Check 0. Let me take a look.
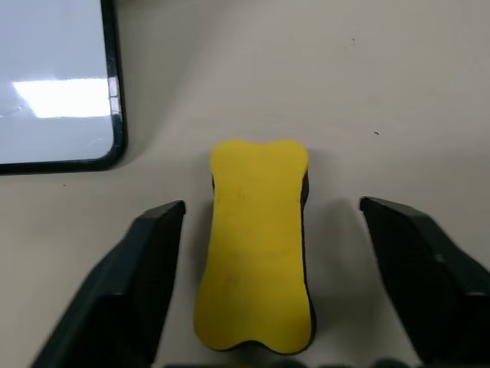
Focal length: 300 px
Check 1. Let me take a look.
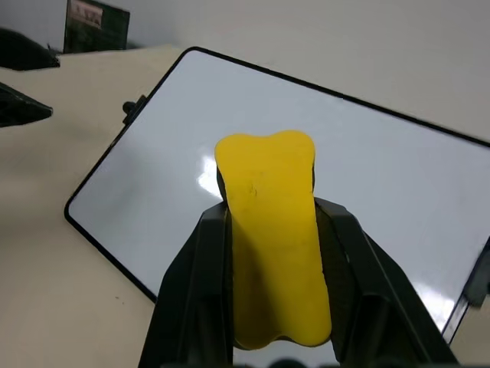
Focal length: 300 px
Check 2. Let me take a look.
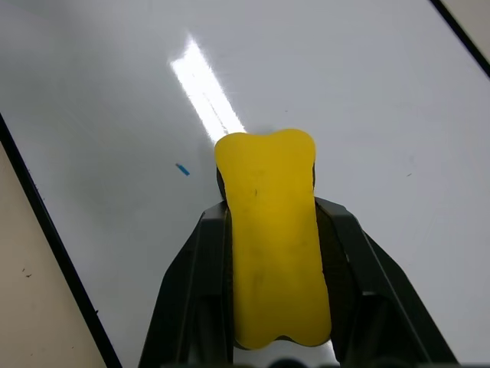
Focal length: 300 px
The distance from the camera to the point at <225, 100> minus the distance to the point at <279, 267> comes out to 5.3 cm.
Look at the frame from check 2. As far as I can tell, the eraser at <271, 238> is 8.3 cm from the camera.
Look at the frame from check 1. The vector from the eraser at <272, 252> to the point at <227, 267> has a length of 2.0 cm.
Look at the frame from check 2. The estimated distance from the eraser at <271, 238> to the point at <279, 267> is 0.8 cm.
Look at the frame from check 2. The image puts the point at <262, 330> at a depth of 7.5 cm.
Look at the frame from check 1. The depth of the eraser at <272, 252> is 8.7 cm.
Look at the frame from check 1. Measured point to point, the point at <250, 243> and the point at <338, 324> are 3.1 cm apart.
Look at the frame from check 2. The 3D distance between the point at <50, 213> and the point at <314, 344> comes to 10.3 cm.
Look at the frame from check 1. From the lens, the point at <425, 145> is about 19.2 cm away.
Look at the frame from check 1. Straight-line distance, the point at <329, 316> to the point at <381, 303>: 2.1 cm.
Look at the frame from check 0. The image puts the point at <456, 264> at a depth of 6.4 cm.
